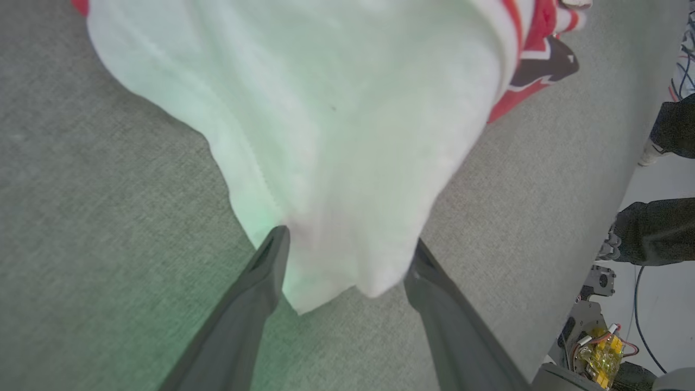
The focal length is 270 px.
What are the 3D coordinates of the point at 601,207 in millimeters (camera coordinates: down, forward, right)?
(14, 189, 191)

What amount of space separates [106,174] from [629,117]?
0.35 m

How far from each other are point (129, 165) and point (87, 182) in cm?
1.6

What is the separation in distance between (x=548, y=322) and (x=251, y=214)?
19.2 cm

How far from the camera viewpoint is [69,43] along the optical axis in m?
0.10

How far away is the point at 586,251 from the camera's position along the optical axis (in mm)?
180

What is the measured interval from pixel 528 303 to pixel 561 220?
2.41 inches

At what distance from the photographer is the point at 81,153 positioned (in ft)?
0.32

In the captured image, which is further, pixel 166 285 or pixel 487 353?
pixel 166 285

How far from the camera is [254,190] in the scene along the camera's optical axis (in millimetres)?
107

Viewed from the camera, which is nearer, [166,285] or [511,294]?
[166,285]

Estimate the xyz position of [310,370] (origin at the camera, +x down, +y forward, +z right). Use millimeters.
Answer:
(80, 115, -15)

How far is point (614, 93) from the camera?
0.675ft

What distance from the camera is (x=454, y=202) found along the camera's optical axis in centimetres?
14.4

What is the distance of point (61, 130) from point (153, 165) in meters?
0.04

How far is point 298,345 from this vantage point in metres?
0.11

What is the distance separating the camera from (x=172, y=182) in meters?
0.10

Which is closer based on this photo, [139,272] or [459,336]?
[459,336]

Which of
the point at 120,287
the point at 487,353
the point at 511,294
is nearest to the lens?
the point at 487,353

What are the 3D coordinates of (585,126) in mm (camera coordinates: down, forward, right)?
(-46, 189, 178)

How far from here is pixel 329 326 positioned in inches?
4.66

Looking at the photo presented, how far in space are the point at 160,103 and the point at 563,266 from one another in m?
0.24

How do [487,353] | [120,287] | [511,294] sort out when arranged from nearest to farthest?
[487,353]
[120,287]
[511,294]
